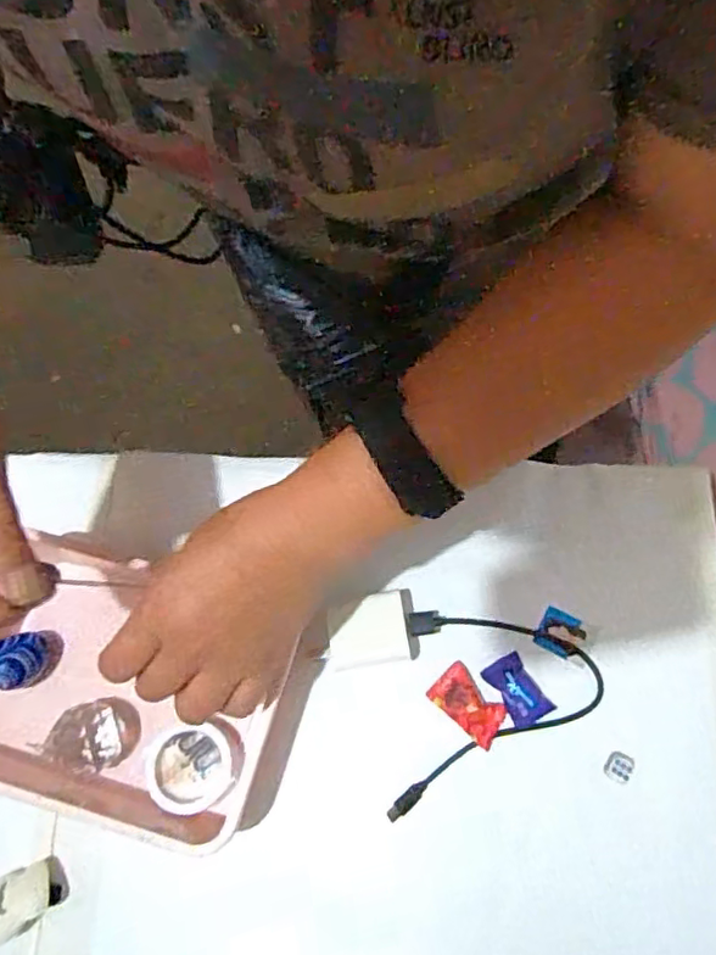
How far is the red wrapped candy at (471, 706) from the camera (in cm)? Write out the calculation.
Endpoints: (438, 677), (499, 733)
True span ≈ 5.1 cm
Span in pixels = √((499 − 438)² + (733 − 677)²) = 83 px
Focal length ≈ 700 px
Depth = focal length × true span / span in pixels = 700 × 5.1 / 83 = 43.0 cm
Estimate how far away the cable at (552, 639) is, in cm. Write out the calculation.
Endpoints: (389, 807), (605, 687)
True span ≈ 15.3 cm
Span in pixels = √((605 − 389)² + (807 − 687)²) = 247 px
Depth = focal length × true span / span in pixels = 700 × 15.3 / 247 = 43.4 cm
